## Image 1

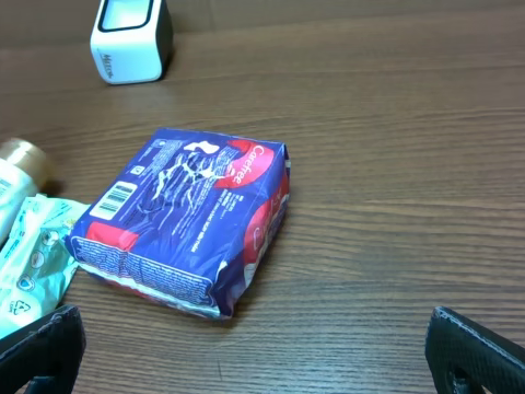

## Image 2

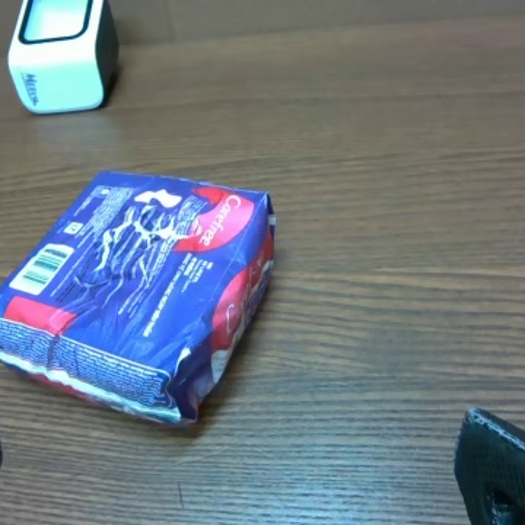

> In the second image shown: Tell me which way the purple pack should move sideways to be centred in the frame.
right
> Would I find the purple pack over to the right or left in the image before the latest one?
left
